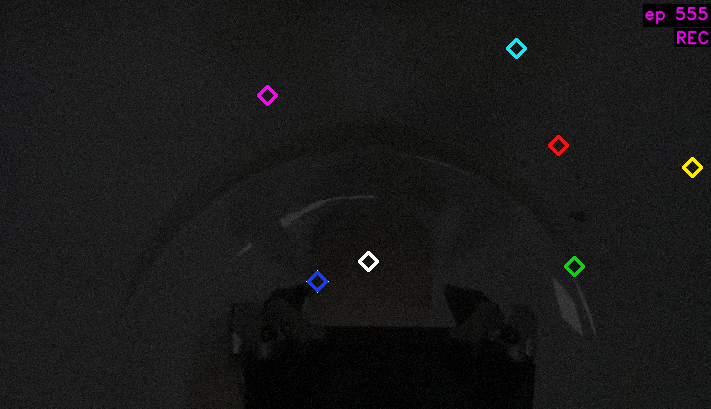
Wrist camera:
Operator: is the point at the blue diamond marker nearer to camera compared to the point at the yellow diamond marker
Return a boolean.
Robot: true
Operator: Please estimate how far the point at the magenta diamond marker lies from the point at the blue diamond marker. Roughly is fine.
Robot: 13 cm
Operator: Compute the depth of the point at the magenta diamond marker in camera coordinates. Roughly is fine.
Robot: 25 cm
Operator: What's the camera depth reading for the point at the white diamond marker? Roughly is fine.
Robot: 25 cm
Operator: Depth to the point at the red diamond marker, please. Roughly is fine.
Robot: 27 cm
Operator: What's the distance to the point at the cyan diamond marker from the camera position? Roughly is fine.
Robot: 27 cm
